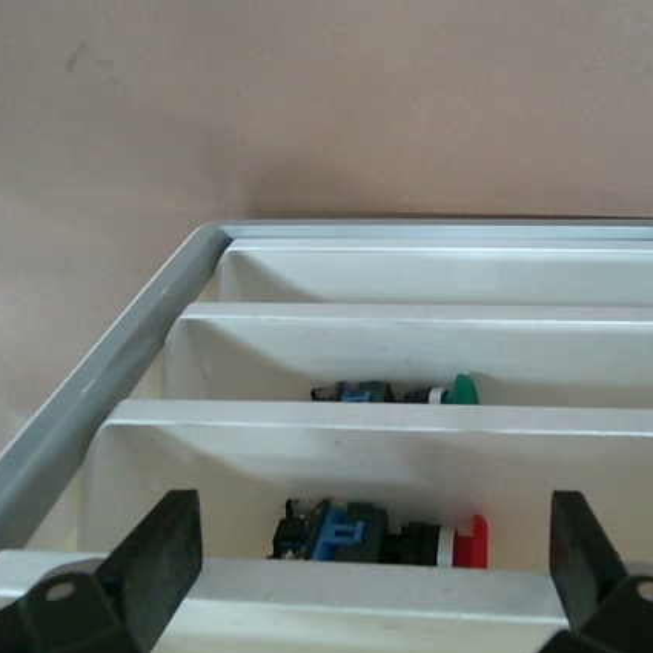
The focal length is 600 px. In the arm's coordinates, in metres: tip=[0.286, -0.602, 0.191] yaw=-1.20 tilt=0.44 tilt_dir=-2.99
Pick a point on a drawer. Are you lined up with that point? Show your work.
Drawer: pixel (378, 593)
Spot straight below the gripper: (376, 525)
Error right in the image ≈ 0.003 m
Error up in the image ≈ -0.003 m
Image right, in the arm's axes = (cos(yaw), sin(yaw)) = (cos(-1.20), sin(-1.20)) = (0.362, -0.932)
Image up, in the arm's axes = (-sin(yaw), cos(yaw)) = (0.932, 0.362)
Move = error right × image right + error up × image up = 0.003 × (0.362, -0.932) + (-0.003) × (0.932, 0.362) = (-0.002, -0.004) m
New position = tip + move = (0.286, -0.602) + (-0.002, -0.004) = (0.284, -0.606) m
Distance to move = √((-0.002)² + (-0.004)²) = 0.004 m
Lined up (within 0.02 m)? 0.004 < 0.02, so yes
